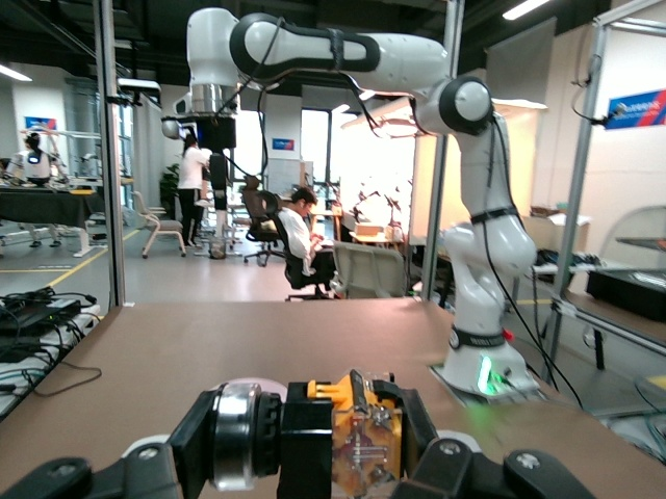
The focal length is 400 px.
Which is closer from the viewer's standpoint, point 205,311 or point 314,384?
point 314,384

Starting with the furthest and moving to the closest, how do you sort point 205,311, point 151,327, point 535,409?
1. point 205,311
2. point 151,327
3. point 535,409

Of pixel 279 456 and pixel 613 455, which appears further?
pixel 613 455

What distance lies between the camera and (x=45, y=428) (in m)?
0.752

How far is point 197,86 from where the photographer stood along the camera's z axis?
27.11 inches

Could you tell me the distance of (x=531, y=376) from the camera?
3.372 ft

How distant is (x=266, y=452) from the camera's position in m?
0.133

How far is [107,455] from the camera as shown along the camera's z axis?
2.273 feet

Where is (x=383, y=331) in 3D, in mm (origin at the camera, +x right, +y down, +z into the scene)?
(156, 255, 1336)

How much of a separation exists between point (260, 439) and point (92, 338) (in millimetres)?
1245

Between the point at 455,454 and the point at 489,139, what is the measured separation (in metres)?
0.820

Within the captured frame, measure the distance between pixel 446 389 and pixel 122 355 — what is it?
84.5 cm

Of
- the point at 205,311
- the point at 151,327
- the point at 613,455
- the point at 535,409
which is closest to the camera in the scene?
the point at 613,455

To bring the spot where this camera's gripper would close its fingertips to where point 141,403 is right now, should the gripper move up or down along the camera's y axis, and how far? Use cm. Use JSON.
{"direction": "down", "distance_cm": 25.6}

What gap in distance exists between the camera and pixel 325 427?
13.2cm

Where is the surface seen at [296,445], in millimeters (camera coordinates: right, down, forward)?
(-13, 62, 130)

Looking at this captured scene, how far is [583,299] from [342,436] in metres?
2.194

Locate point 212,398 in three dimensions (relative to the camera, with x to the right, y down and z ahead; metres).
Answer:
(-0.045, 0.053, 0.148)

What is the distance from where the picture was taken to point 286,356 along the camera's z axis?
111.5 cm

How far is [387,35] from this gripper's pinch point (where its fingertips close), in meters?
0.732

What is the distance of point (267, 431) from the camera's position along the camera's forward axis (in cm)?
13.6

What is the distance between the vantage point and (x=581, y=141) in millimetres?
1781

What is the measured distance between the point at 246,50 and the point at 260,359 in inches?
29.84

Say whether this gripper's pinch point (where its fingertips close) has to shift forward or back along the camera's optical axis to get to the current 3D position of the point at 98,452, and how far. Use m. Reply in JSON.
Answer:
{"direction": "forward", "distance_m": 0.533}

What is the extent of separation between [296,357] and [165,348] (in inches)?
14.39

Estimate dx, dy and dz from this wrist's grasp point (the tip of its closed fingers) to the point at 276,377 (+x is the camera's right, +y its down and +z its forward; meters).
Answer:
(-0.138, 0.244, 0.829)

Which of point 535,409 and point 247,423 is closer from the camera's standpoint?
point 247,423
